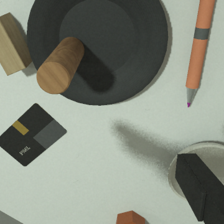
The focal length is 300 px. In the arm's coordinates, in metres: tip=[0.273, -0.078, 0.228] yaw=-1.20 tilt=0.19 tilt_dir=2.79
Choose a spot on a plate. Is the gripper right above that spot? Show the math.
Plate: pixel (107, 42)
Where the gripper would land: (99, 57)
Gap right in the image ≈ 0.007 m
Gap up in the image ≈ 0.016 m
Image right, in the arm's axes = (cos(yaw), sin(yaw)) = (cos(-1.20), sin(-1.20)) = (0.362, -0.932)
Image up, in the arm's axes = (-sin(yaw), cos(yaw)) = (0.932, 0.362)
Move = gap right × image right + gap up × image up = 0.007 × (0.362, -0.932) + 0.016 × (0.932, 0.362) = (0.017, -0.001) m
Goal = tip + move = (0.273, -0.078) + (0.017, -0.001) = (0.290, -0.079) m
Length of the move = √(0.017² + (-0.001)²) = 0.017 m
Lined up (within 0.02 m)? 0.017 < 0.02, so yes
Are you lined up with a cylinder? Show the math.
Cylinder: pixel (60, 66)
Where the gripper would land: (99, 57)
Gap right in the image ≈ -0.024 m
Gap up in the image ≈ 0.019 m (measured parallel to the ground, though from here the point appears below the landing spot)
Image right, in the arm's axes = (cos(yaw), sin(yaw)) = (cos(-1.20), sin(-1.20)) = (0.362, -0.932)
Image up, in the arm's axes = (-sin(yaw), cos(yaw)) = (0.932, 0.362)
Move = gap right × image right + gap up × image up = -0.024 × (0.362, -0.932) + 0.019 × (0.932, 0.362) = (0.009, 0.029) m
Goal = tip + move = (0.273, -0.078) + (0.009, 0.029) = (0.282, -0.049) m
Length of the move = √(0.009² + 0.029²) = 0.030 m
Lined up (within 0.02 m)? 0.030 ≥ 0.02, so no
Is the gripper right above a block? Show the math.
Block: pixel (7, 43)
Where the gripper would land: (99, 57)
Gap right in the image ≈ -0.090 m
Gap up in the image ≈ 0.019 m
Image right, in the arm's axes = (cos(yaw), sin(yaw)) = (cos(-1.20), sin(-1.20)) = (0.362, -0.932)
Image up, in the arm's axes = (-sin(yaw), cos(yaw)) = (0.932, 0.362)
Move = gap right × image right + gap up × image up = -0.090 × (0.362, -0.932) + 0.019 × (0.932, 0.362) = (-0.015, 0.091) m
Goal = tip + move = (0.273, -0.078) + (-0.015, 0.091) = (0.258, 0.013) m
Length of the move = √((-0.015)² + 0.091²) = 0.092 m
Lined up (within 0.02 m)? 0.092 ≥ 0.02, so no
